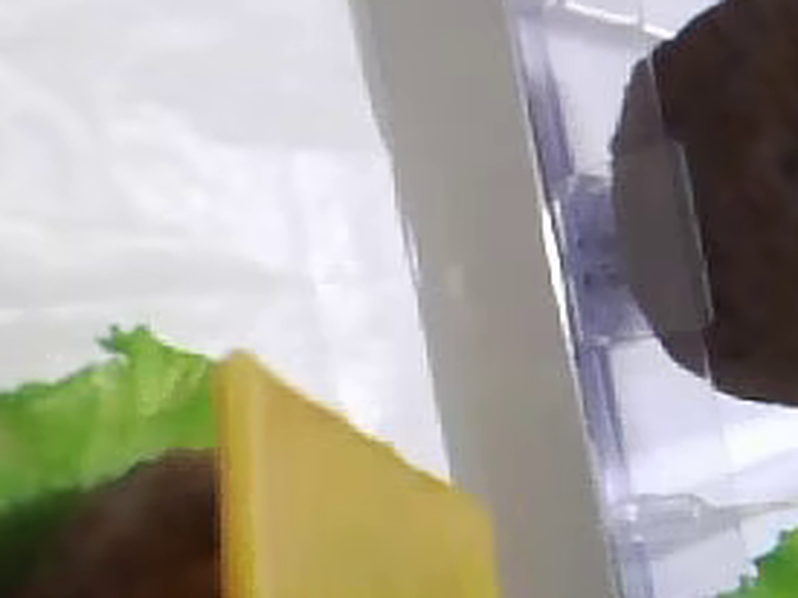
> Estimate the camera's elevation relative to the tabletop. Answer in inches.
5.7 inches.
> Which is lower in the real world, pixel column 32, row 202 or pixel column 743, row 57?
Pixel column 32, row 202.
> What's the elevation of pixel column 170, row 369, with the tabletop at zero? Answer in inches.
0.8 inches.
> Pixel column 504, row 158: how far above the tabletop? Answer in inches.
0.6 inches.
